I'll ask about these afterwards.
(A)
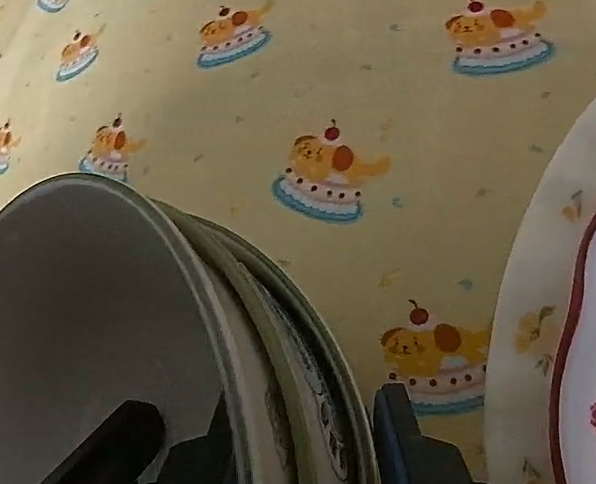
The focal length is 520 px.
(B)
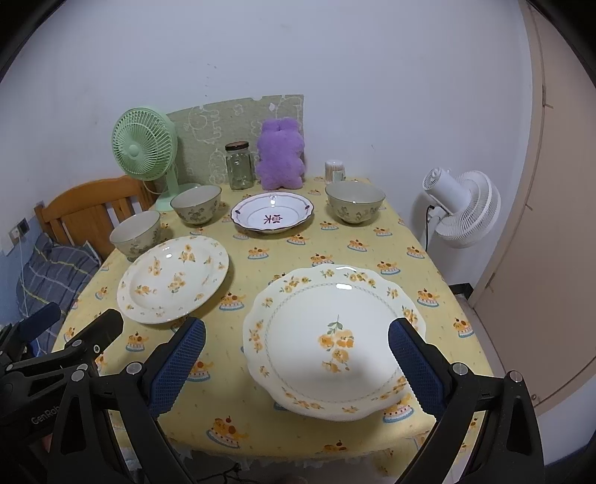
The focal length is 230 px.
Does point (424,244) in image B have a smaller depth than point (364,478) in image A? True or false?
false
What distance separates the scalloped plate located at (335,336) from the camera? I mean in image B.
27.0 centimetres
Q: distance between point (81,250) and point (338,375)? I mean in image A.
7.0 centimetres
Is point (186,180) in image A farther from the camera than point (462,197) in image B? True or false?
false
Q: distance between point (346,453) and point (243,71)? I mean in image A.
17.1 centimetres
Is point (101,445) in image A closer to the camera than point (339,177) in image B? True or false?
true
